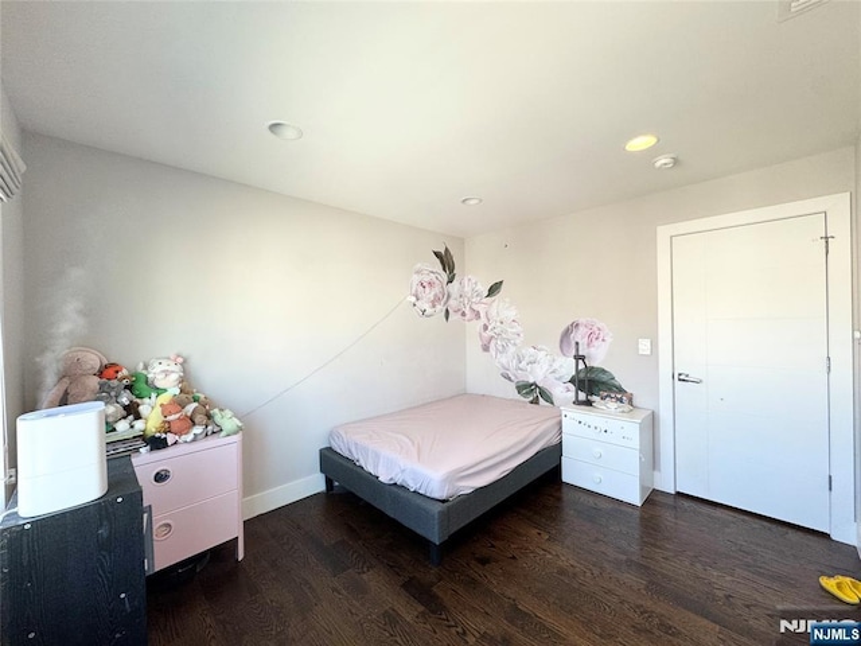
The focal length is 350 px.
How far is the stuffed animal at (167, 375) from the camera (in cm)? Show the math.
Endpoints: (146, 373), (184, 373)
Actual size ≈ 23.0 cm
Apparent size = 184 - 146 = 38 px
Distance from the camera = focal length × actual size / apparent size = 350 × 23.0 / 38 = 211.8 cm
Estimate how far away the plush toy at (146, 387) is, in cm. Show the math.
Endpoints: (130, 389), (165, 389)
Actual size ≈ 20.3 cm
Apparent size = 165 - 130 = 35 px
Distance from the camera = focal length × actual size / apparent size = 350 × 20.3 / 35 = 203.0 cm
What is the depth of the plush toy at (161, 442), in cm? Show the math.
Endpoints: (146, 444), (176, 438)
Actual size ≈ 16.4 cm
Apparent size = √((176 - 146)² + (444 - 438)²) = 31 px
Distance from the camera = focal length × actual size / apparent size = 350 × 16.4 / 31 = 185.2 cm
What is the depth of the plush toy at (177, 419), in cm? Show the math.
Endpoints: (169, 399), (184, 434)
Actual size ≈ 21.4 cm
Apparent size = √((184 - 169)² + (434 - 399)²) = 38 px
Distance from the camera = focal length × actual size / apparent size = 350 × 21.4 / 38 = 197.1 cm
